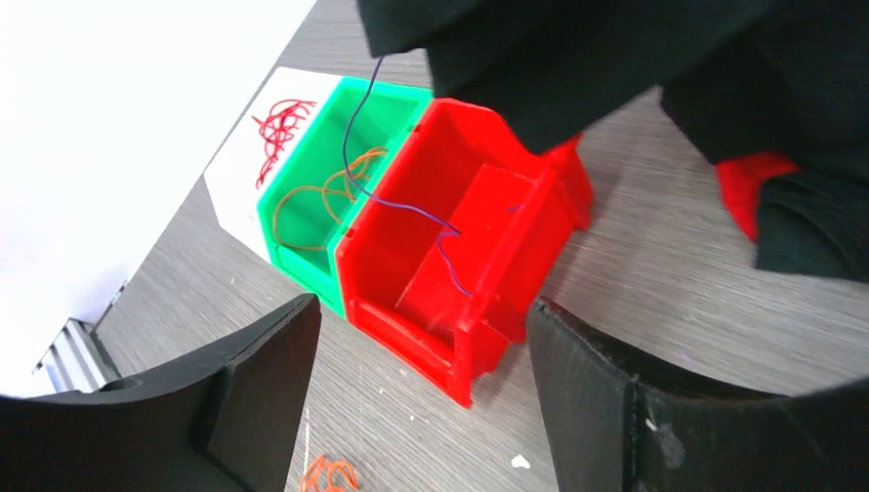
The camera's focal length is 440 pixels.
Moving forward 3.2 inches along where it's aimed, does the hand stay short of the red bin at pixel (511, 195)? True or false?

True

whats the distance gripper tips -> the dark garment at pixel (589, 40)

9.3 centimeters

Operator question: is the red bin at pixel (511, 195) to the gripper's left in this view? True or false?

False

